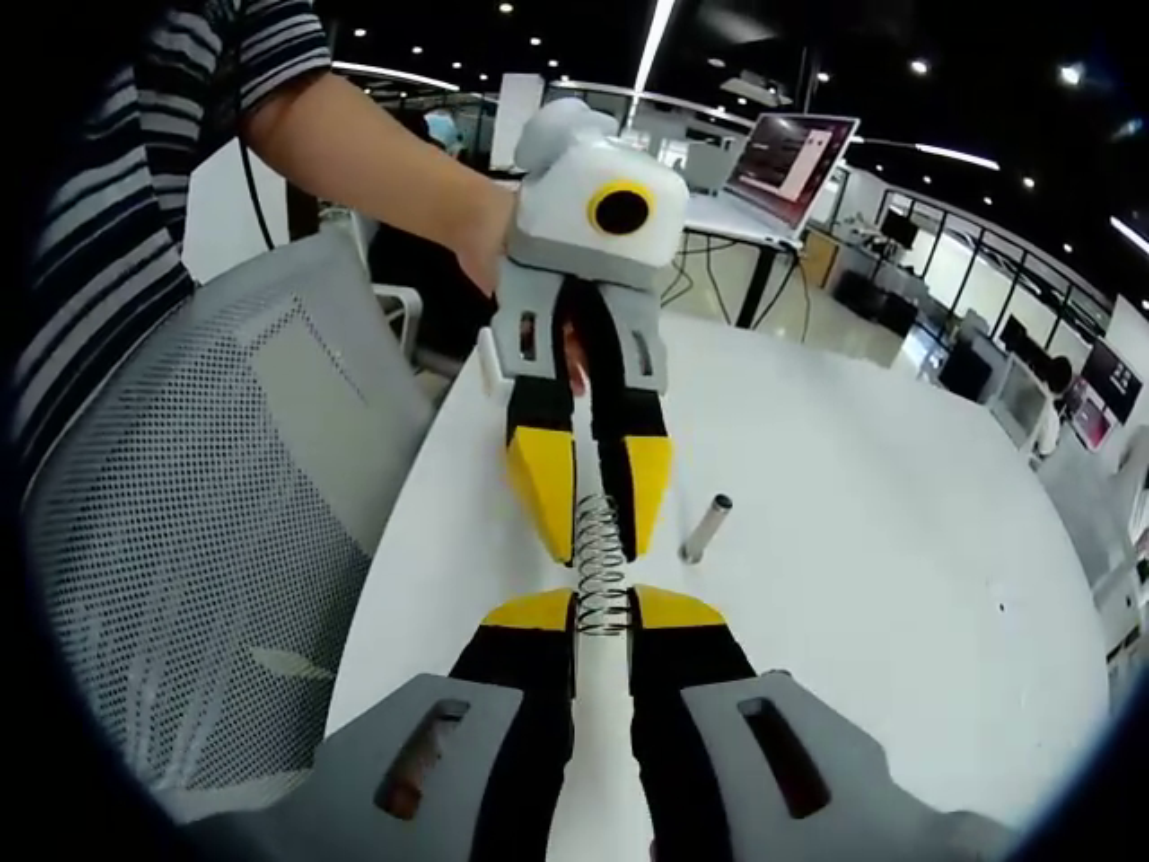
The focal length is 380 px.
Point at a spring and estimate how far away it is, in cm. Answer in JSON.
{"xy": [604, 615], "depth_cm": 11.5}
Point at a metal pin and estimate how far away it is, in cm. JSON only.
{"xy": [692, 548], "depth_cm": 22.5}
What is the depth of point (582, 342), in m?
0.190
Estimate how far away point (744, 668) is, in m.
0.062
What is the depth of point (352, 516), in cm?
20.7
